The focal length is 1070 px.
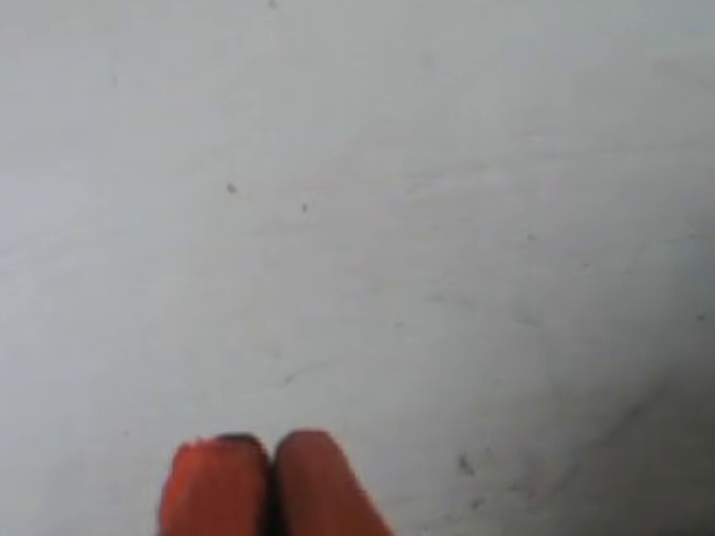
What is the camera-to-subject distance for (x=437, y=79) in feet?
0.631

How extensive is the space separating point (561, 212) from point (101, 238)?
85 millimetres

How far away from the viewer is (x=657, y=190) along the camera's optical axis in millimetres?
194

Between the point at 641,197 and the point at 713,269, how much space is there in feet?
0.058

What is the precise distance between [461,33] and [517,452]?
0.253ft

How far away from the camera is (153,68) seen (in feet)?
0.638

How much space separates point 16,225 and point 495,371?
9.4 centimetres

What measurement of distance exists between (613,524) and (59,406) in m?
0.106

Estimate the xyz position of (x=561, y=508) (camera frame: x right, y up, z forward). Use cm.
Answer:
(3.7, -4.4, 20.4)

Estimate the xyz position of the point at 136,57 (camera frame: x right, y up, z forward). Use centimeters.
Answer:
(-4.1, 3.9, 19.4)

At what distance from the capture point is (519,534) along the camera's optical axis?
0.674 ft

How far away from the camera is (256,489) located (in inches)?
3.98

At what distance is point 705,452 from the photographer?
0.659ft

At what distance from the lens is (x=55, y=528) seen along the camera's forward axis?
210 millimetres

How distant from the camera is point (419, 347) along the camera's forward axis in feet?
0.659

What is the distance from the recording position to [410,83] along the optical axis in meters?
0.193

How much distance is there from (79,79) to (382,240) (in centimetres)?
6.4

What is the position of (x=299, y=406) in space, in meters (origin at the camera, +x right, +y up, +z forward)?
(-0.011, -0.026, 0.204)
